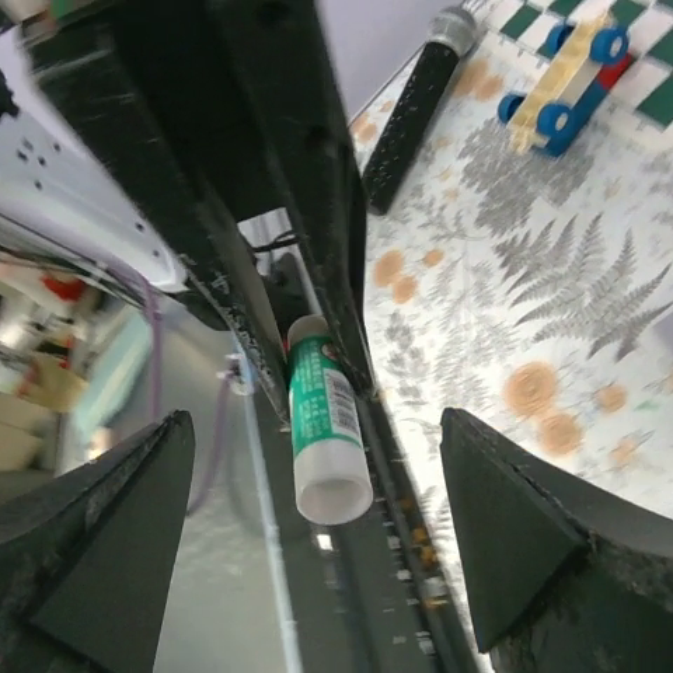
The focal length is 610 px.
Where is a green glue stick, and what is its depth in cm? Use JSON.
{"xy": [332, 483], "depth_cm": 15.2}
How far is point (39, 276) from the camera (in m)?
1.08
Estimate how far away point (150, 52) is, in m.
0.15
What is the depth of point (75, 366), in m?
1.17
